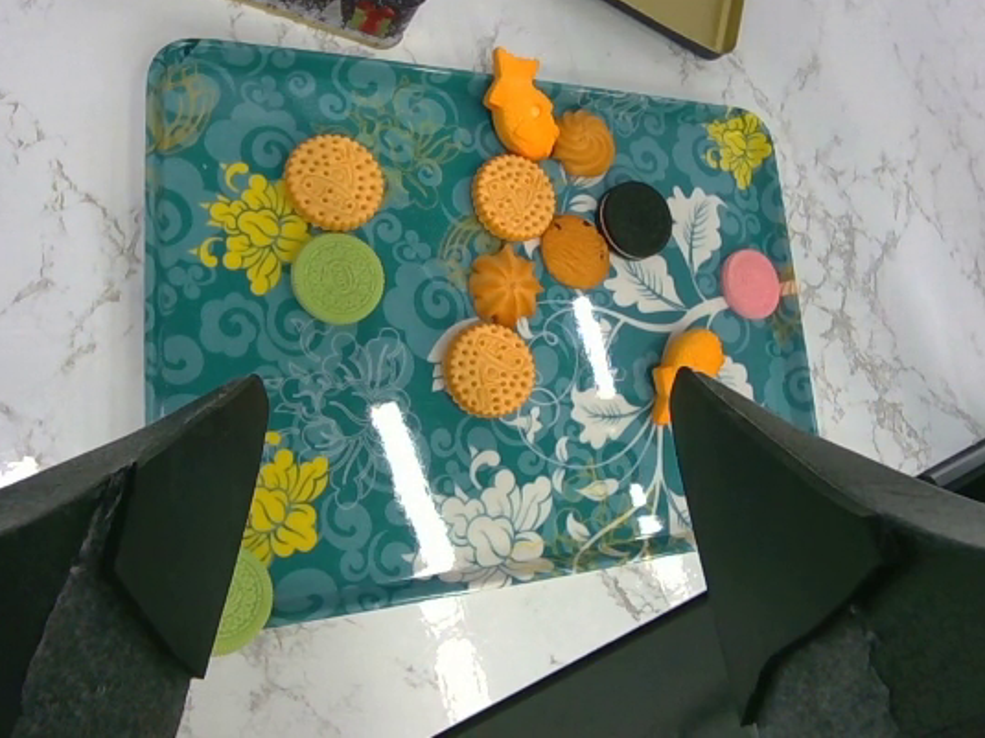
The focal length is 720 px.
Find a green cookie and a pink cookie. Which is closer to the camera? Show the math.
Green cookie: at (337, 276), depth ≈ 34.4 cm
Pink cookie: at (750, 286), depth ≈ 44.8 cm
Comparison: 34.4 < 44.8
Closer to the camera: green cookie
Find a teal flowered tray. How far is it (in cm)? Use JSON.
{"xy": [394, 497], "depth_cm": 34.4}
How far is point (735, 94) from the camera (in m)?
0.491
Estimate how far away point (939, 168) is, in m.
0.567
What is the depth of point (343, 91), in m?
0.373
